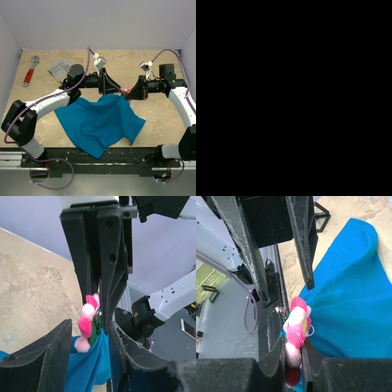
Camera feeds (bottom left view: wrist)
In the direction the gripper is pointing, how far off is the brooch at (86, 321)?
About 1.1cm
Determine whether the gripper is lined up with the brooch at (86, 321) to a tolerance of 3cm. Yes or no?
Yes
